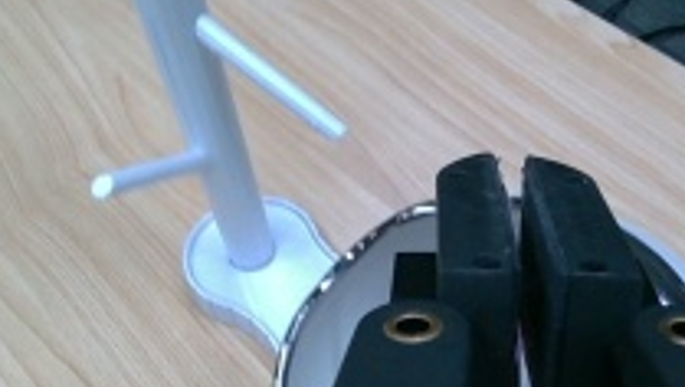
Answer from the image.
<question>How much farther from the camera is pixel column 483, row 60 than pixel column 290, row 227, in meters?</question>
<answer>0.072</answer>
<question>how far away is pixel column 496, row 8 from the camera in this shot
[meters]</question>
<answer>0.424</answer>
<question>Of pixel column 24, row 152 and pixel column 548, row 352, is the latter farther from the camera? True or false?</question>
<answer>False</answer>
